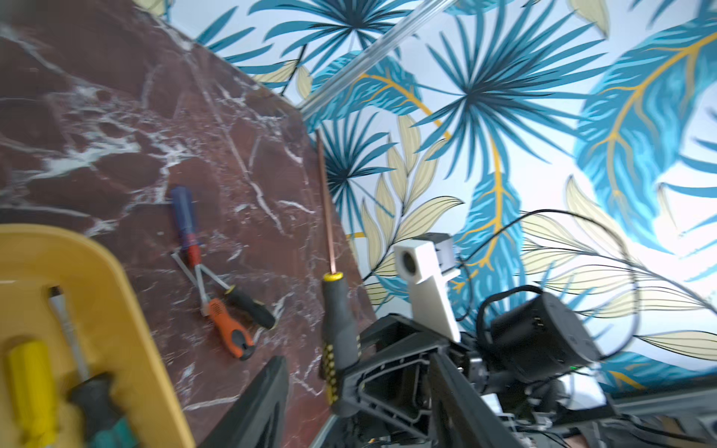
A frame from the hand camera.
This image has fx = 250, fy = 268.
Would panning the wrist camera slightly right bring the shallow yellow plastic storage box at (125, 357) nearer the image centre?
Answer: No
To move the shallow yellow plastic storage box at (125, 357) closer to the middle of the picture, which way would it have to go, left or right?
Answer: Right
